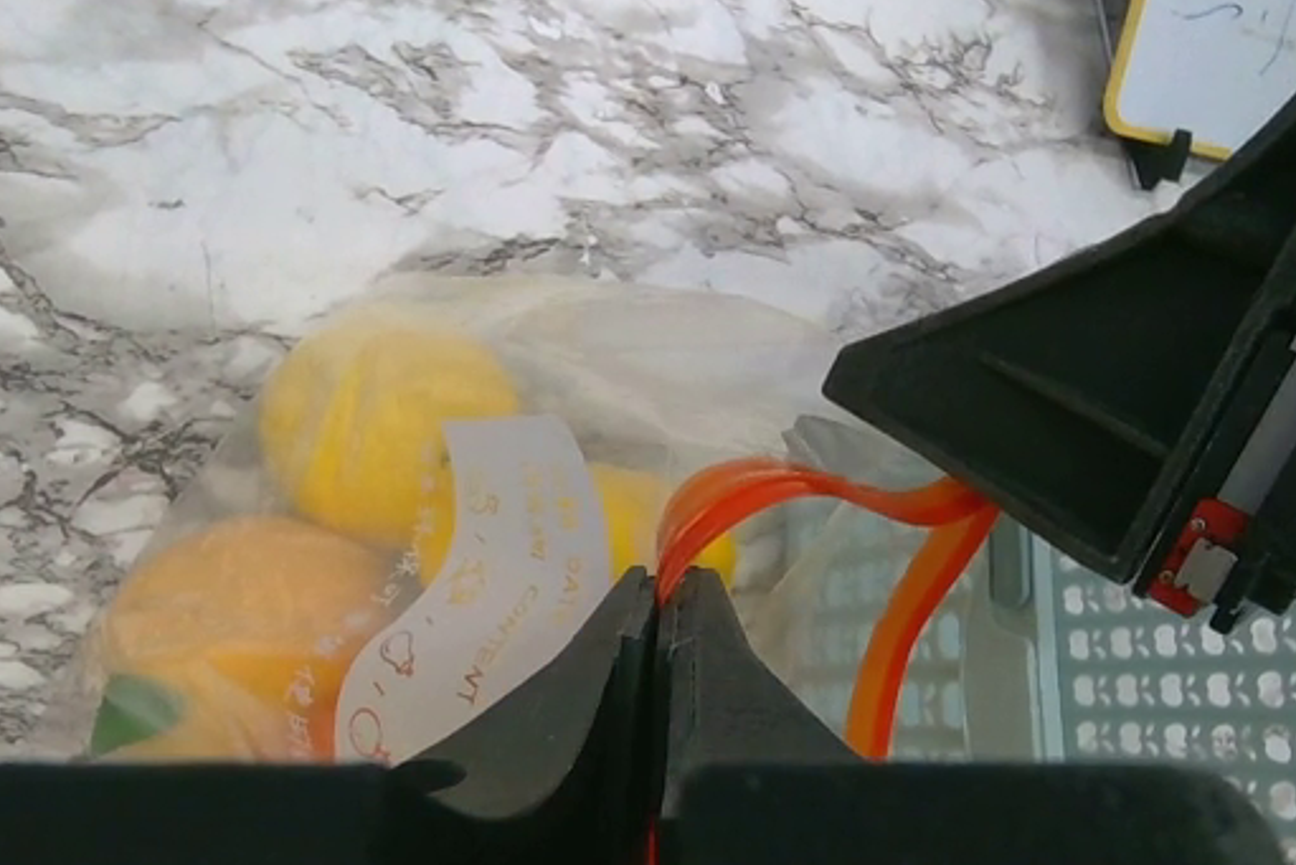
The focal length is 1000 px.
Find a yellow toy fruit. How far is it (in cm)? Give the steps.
Pixel: (358, 402)
Endpoints: (297, 510), (444, 332)
Size in pixels = sqrt((444 - 297)^2 + (510 - 332)^2) = 231 px
Actual size: about 7.4 cm
Distance from the camera = focal length * actual size / size in pixels = 1000 * 7.4 / 231 = 32.0 cm
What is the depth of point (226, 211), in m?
0.36
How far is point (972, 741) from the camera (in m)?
0.30
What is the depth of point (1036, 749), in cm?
28.2
